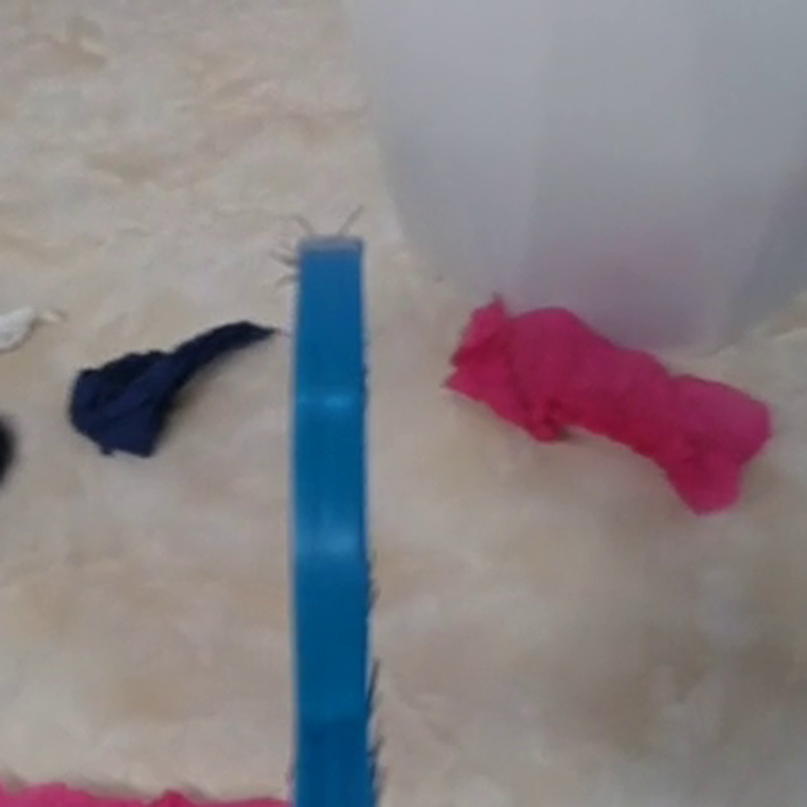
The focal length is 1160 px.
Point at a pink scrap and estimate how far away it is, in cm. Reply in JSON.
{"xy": [546, 376], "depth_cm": 34.7}
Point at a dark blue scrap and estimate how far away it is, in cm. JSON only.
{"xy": [123, 401], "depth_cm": 36.5}
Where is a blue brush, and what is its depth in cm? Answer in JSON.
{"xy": [335, 792], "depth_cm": 11.0}
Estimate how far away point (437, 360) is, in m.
0.375
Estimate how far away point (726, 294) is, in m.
0.335
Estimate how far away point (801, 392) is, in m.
0.344
